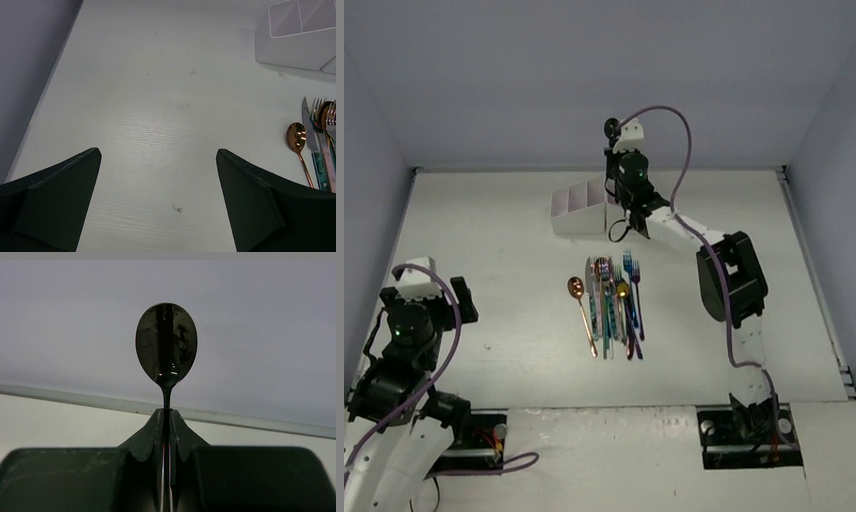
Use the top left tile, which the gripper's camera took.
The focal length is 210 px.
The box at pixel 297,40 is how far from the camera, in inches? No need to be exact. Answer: 15 inches
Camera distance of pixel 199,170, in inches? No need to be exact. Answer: 14 inches
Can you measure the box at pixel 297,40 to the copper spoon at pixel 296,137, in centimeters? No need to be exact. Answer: 18 centimeters
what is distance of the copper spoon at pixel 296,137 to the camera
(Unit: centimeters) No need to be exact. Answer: 36 centimeters
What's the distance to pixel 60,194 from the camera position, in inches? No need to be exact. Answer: 4 inches
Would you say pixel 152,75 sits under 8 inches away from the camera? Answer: no
